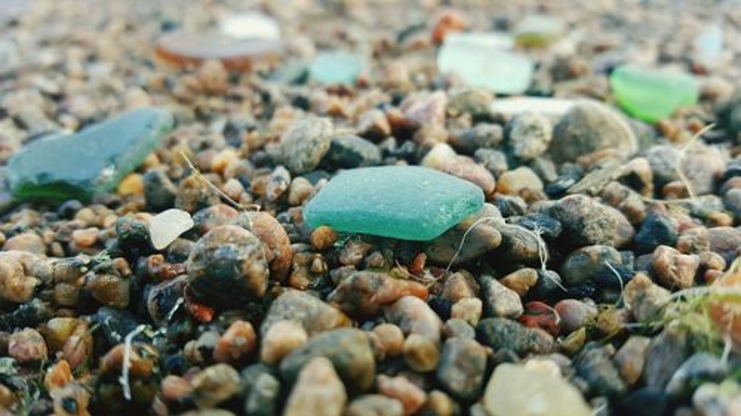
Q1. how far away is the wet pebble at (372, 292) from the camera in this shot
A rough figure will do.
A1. ~14 centimeters

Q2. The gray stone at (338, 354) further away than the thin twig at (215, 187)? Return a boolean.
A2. False

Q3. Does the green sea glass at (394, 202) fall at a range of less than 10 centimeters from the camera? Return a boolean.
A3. False

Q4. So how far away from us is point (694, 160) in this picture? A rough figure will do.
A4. ~18 centimeters

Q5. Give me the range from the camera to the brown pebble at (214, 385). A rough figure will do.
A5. ~13 centimeters

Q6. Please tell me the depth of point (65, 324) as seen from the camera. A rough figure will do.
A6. ~15 centimeters

